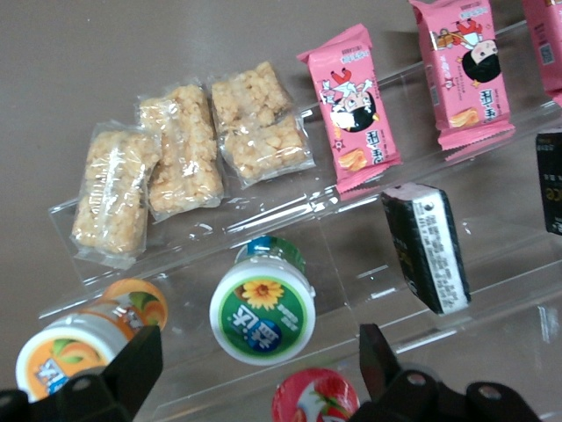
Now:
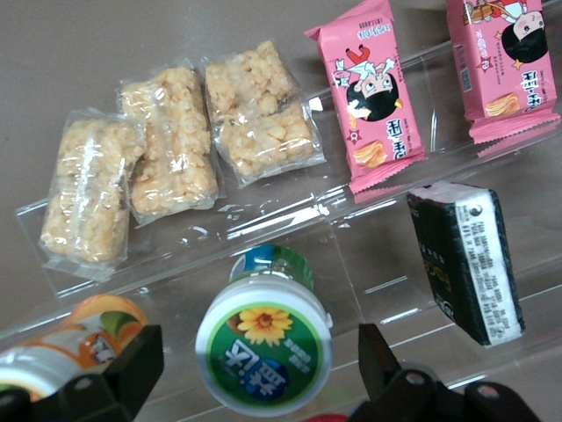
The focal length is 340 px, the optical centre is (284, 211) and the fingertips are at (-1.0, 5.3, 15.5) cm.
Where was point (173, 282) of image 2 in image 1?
[186, 268]
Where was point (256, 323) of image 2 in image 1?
[256, 292]
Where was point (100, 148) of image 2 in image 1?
[123, 155]
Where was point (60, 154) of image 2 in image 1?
[88, 161]
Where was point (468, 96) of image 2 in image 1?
[437, 109]
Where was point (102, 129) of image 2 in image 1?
[125, 140]
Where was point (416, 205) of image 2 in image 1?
[387, 202]
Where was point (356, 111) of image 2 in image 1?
[341, 123]
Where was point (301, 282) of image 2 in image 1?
[293, 265]
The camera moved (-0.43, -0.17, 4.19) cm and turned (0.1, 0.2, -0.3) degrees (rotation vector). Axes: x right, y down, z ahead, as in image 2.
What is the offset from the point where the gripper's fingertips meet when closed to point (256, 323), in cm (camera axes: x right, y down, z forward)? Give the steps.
In image 1: (256, 292)
Lens distortion: small
Without the rotation = (256, 292) rotated by (-0.1, -0.2, 0.3) degrees = (254, 293)
Disparity in y = 293 - 323 = -30 px
Pixels from centre = 293 - 211 = 82 px
Depth = (focal length * move down - pixels from centre * move ahead) / disparity = (340 * (-0.17) - 82 * 4.19) / (-30) = (-57.8 - 343.58) / (-30) = -401.38 / (-30) = 13.4 cm
Right of the camera = (x - centre x) * depth / focal length = (256 - 284) * 13.4 / 340 = -1.1 cm
Down from the camera = (y - centre y) * depth / focal length = (323 - 211) * 13.4 / 340 = 4.4 cm
From the fingertips = (right, down, depth) - fingertips = (-1.1, 4.4, 13.4) - (-1.0, 5.3, 15.5) = (-0.1, -0.9, -2.1) cm
Between the fingers? maybe
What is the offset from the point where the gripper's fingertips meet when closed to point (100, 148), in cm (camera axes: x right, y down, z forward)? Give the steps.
In image 1: (123, 155)
Lens distortion: small
Without the rotation = (123, 155) rotated by (-0.1, -0.2, 0.3) degrees = (122, 155)
Disparity in x = 122 - 100 = 22 px
Pixels from centre = 122 - 284 = -162 px
Depth = (focal length * move right - pixels from centre * move ahead) / disparity = (340 * (-0.43) - (-162) * 4.19) / 22 = (-146.2 - (-678.78)) / 22 = 532.58 / 22 = 24.2 cm
Right of the camera: about -13.3 cm
Down from the camera: about -4.6 cm
From the fingertips = (right, down, depth) - fingertips = (-13.3, -4.6, 24.2) - (-1.0, 5.3, 15.5) = (-12.3, -9.9, 8.7) cm
Between the fingers? no
